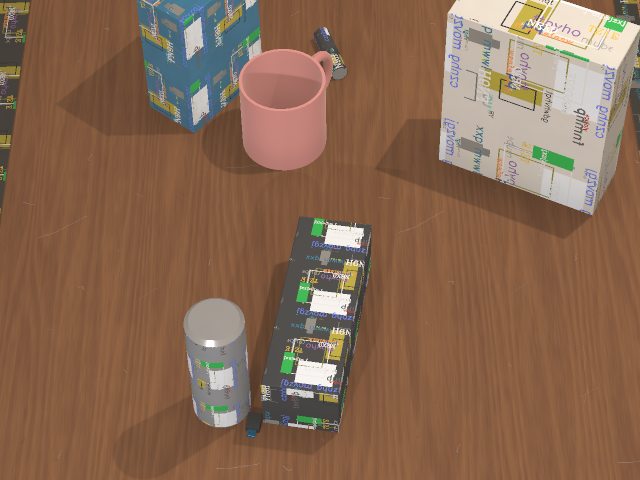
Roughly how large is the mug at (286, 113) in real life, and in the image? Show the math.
True size ~ 12.2 cm
Edge pixels: (286, 49), (286, 169)
Size in pixels = 169 - 49 = 120 px
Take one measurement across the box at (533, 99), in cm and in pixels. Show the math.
True size ~ 17.8 cm
Edge pixels: (443, 83), (624, 116)
Size in pixels = sqrt((624 - 443)**2 + (116 - 83)**2) = 184 px
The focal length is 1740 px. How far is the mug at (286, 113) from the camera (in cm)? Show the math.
Depth = focal length * true size / size in pixels = 1740 * 12.2 / 120 = 176.9 cm
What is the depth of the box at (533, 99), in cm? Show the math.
Depth = focal length * true size / size in pixels = 1740 * 17.8 / 184 = 168.3 cm
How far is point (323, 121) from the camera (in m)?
1.773
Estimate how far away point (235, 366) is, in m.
1.521
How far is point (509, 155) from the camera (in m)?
1.737
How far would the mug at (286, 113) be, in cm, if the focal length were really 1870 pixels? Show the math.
Depth = focal length * true size / size in pixels = 1870 * 12.2 / 120 = 190.1 cm
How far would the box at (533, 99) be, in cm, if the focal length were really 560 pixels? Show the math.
Depth = focal length * true size / size in pixels = 560 * 17.8 / 184 = 54.2 cm
